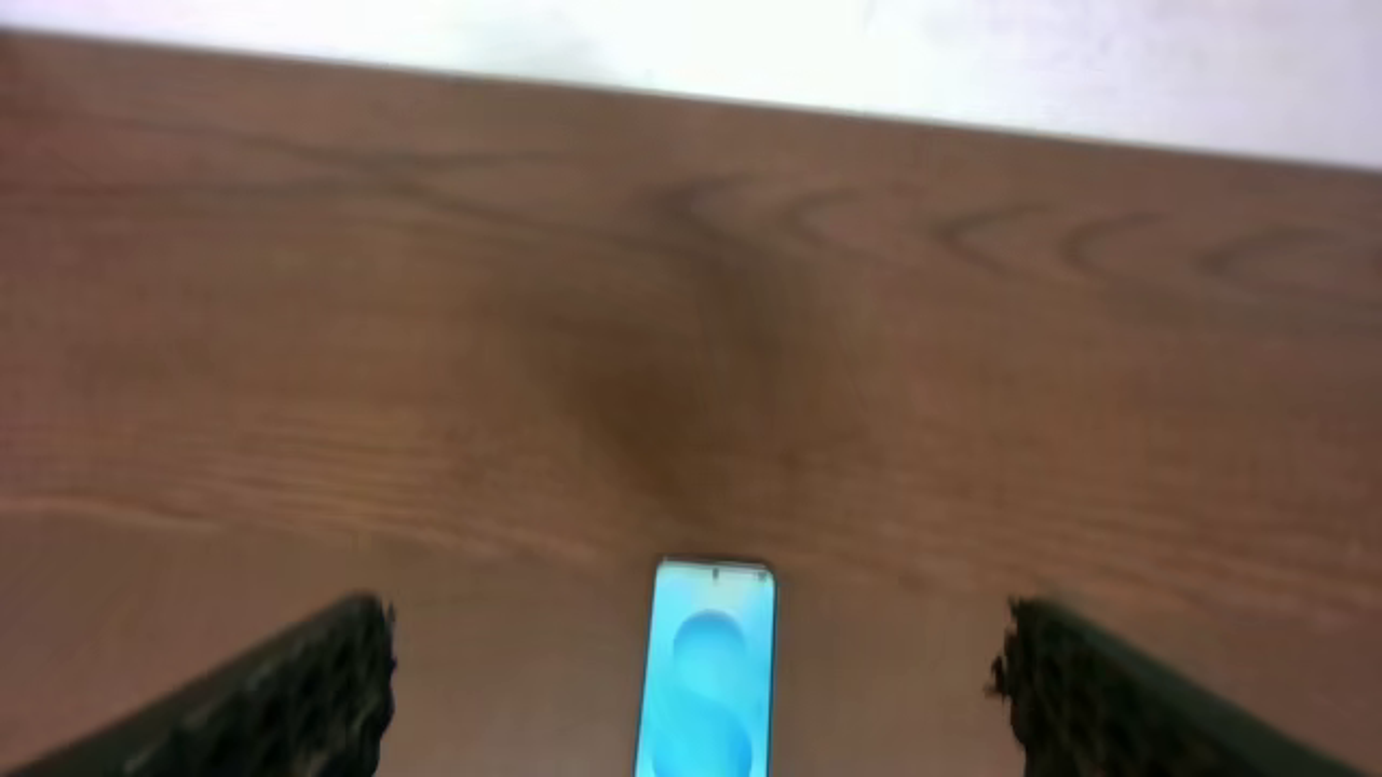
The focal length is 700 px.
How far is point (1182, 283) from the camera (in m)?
0.493
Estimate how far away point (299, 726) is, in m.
0.078
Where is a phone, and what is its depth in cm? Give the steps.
Pixel: (707, 676)
Edges: (647, 666), (772, 673)
Span in the image = √((772 − 647)² + (673 − 666)²) = 125 px
Real span ≈ 6.7 cm
Depth = focal length × real span / span in the image = 700 × 6.7 / 125 = 37.5 cm
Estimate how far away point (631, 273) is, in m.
0.469
